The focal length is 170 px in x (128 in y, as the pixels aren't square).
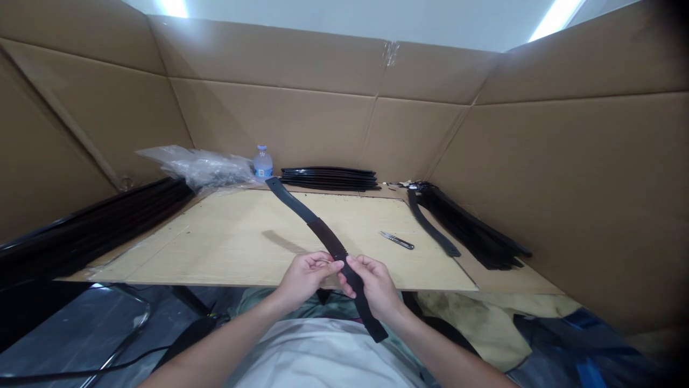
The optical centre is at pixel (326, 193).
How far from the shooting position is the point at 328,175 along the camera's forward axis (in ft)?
2.384

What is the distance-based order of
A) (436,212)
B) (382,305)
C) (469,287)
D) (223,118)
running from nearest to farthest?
(382,305), (469,287), (436,212), (223,118)

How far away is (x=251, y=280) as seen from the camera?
0.322 meters

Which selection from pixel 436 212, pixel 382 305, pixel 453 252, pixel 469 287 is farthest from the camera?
pixel 436 212

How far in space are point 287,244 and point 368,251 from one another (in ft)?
0.656

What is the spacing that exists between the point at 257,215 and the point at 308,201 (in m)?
0.192

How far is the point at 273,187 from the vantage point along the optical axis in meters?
0.325

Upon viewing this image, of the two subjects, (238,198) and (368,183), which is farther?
(368,183)

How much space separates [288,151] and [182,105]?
424 millimetres

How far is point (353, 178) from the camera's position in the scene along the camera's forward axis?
2.448 ft

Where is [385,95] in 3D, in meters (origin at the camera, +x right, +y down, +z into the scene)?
(0.208, -0.459, 0.598)

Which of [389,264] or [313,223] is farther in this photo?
[389,264]

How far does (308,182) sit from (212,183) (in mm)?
357

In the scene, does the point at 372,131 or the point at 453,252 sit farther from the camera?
the point at 372,131

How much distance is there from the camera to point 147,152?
52.8 centimetres

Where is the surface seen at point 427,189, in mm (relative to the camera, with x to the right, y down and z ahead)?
(449, -26, 761)

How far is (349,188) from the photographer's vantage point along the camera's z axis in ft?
2.393

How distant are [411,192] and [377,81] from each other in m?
0.558

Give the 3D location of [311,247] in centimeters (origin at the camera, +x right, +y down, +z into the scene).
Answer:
(-3.6, 17.2, 41.2)

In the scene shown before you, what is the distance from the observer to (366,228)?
49.1cm

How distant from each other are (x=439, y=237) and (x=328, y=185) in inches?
17.37

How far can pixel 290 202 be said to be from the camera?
12.51 inches

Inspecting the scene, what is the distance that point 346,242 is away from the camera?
0.440 m
